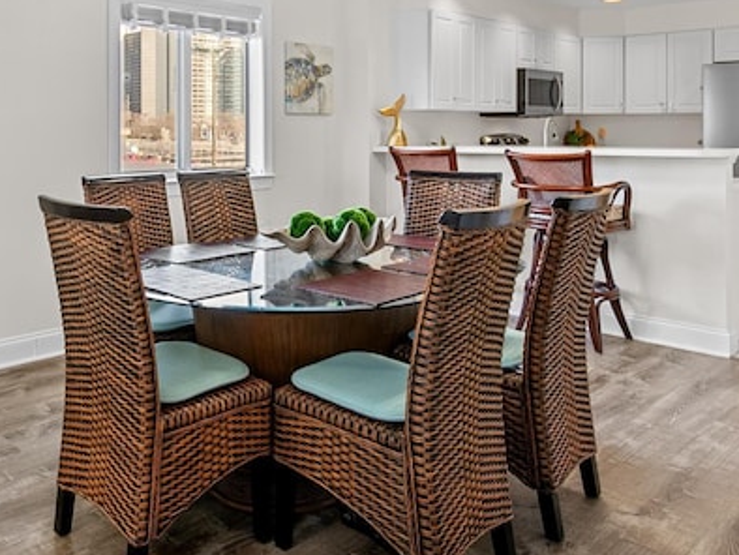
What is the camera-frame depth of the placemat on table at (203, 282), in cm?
229.9
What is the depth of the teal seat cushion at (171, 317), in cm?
273.2
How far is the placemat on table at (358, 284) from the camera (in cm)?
223.0
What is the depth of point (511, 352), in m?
2.268
